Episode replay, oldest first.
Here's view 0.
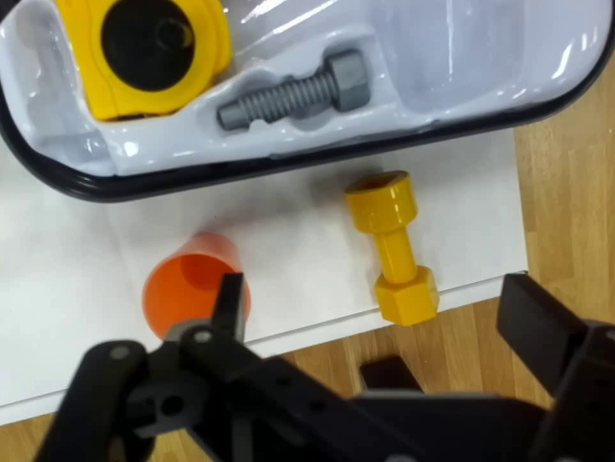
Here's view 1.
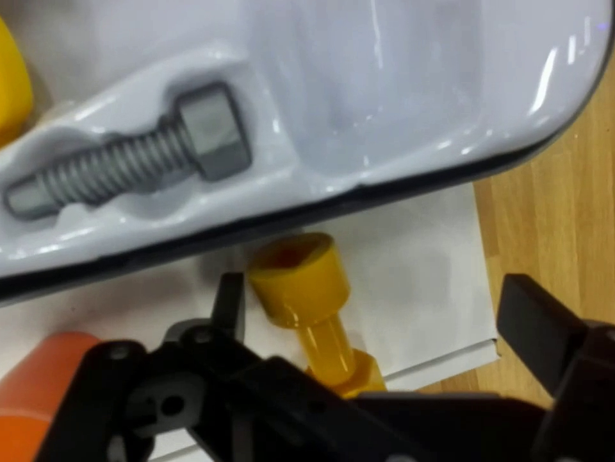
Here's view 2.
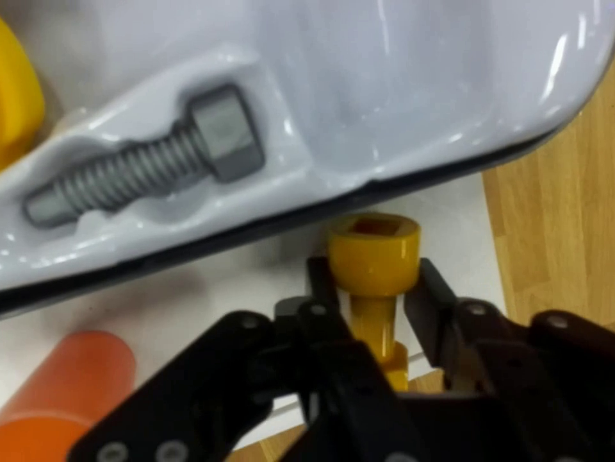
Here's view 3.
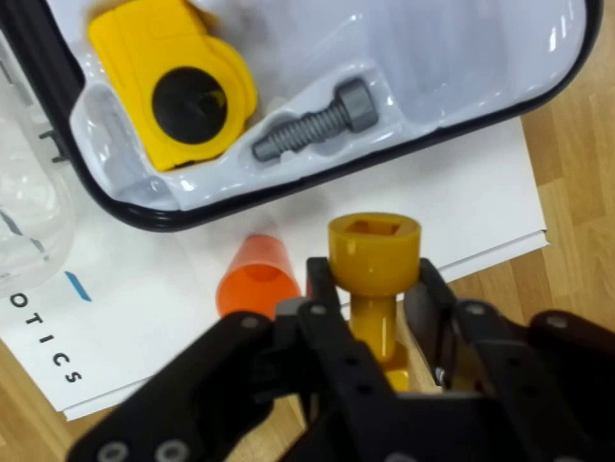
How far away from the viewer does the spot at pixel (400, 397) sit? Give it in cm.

About 9.7 cm from the camera.

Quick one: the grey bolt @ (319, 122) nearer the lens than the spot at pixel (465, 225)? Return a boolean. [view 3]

True

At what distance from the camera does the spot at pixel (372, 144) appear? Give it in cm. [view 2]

11.7 cm from the camera.

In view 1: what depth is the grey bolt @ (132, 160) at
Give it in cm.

Its depth is about 9.9 cm.

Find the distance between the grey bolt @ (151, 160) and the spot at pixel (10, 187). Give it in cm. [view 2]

They're about 3.0 cm apart.

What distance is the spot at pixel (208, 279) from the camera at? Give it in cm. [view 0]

I'd estimate 22.8 cm.

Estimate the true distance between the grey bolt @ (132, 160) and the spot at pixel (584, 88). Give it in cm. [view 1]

My estimate is 10.0 cm.

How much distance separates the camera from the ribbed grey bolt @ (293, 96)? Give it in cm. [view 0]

Estimated at 16.4 cm.

